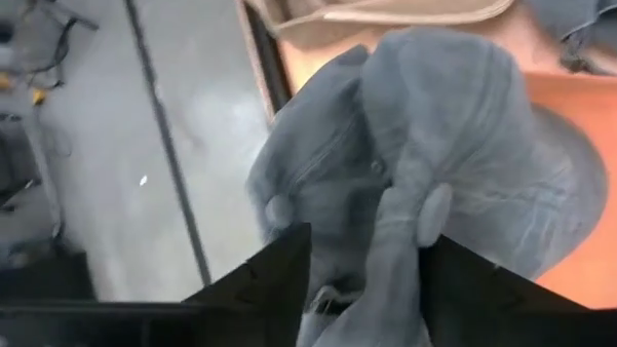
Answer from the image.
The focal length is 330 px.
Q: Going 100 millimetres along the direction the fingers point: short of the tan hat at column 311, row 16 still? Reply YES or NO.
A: YES
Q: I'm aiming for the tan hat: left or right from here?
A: left
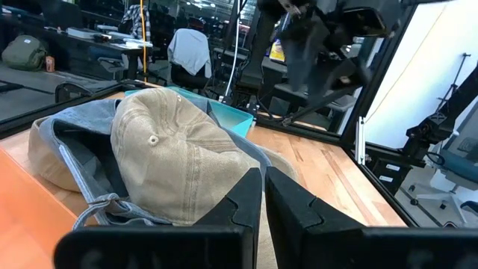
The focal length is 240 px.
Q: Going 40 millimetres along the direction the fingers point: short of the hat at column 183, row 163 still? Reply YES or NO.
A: YES
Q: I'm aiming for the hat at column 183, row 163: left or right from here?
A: left
